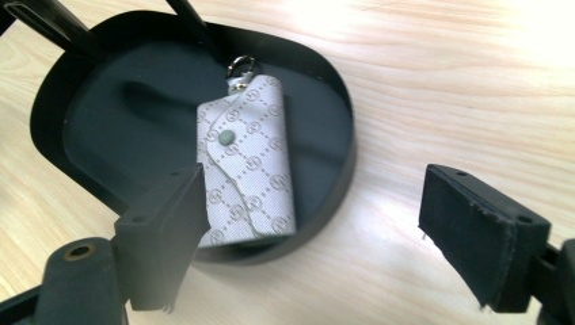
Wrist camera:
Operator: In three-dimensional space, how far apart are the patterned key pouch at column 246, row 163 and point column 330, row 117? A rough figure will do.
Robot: About 7 centimetres
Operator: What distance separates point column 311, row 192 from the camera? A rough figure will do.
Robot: About 18 centimetres
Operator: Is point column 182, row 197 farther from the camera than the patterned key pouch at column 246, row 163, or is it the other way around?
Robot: The patterned key pouch at column 246, row 163
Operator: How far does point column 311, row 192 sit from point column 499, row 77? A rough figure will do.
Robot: About 13 centimetres
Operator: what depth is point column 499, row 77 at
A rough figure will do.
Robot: About 18 centimetres
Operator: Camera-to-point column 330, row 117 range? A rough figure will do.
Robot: About 20 centimetres
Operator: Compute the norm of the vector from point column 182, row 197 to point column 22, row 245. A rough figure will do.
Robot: About 25 centimetres
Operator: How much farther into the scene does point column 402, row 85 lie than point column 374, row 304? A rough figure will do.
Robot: About 4 centimetres
